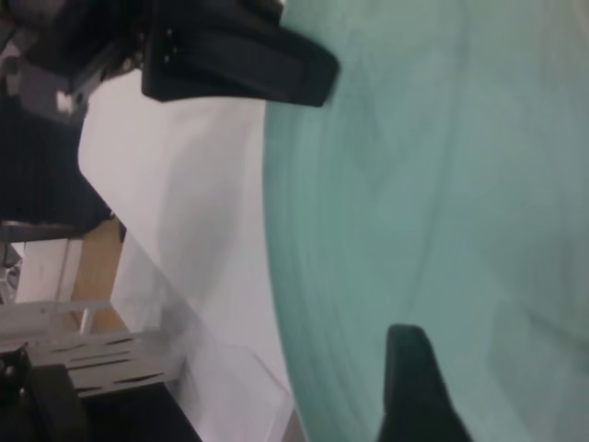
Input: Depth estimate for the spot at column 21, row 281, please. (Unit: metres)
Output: 2.337 metres
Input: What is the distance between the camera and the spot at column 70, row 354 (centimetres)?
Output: 129.9 centimetres
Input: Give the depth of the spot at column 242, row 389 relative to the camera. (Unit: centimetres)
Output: 103.2 centimetres
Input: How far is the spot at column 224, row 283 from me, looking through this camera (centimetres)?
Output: 48.2 centimetres
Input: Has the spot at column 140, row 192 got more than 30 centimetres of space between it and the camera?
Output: Yes
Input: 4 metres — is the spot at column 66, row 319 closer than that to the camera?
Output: Yes
